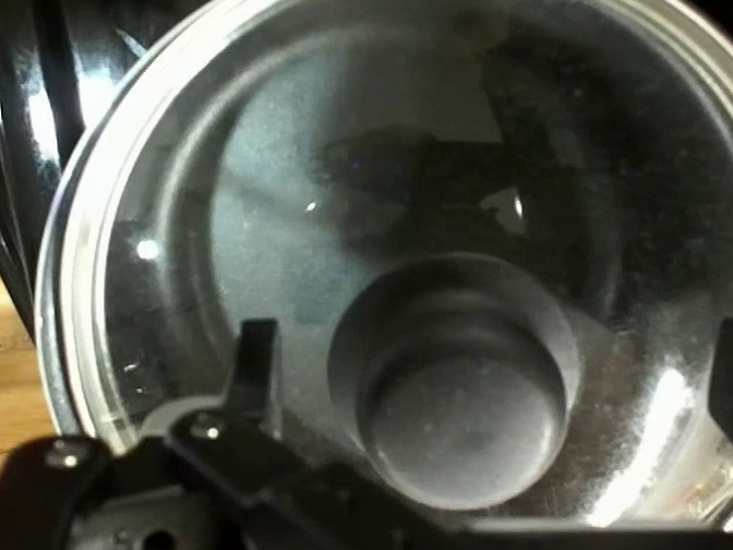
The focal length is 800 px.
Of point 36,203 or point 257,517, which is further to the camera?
point 36,203

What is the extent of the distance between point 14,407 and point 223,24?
122.6cm

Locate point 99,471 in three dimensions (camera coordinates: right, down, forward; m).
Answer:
(-0.035, 0.026, 0.104)

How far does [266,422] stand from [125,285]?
8.9cm

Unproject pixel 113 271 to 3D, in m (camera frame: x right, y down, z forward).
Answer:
(-0.063, -0.001, 0.198)

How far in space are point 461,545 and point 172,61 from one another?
0.444 feet

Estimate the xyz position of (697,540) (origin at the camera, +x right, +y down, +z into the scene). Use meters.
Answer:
(0.039, 0.032, 0.096)

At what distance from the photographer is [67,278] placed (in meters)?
0.192

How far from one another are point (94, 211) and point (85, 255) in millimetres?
11

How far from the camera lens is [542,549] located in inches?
3.67

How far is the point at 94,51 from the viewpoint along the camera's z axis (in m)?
0.270

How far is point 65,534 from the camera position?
0.092 m

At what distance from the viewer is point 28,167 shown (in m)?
0.275

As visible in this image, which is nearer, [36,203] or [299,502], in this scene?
[299,502]

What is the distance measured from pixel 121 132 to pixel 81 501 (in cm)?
10.9

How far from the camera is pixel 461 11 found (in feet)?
0.623

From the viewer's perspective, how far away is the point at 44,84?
269 millimetres

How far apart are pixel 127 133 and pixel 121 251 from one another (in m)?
0.030

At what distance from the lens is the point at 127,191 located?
19.3cm

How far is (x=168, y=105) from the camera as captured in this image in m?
0.188
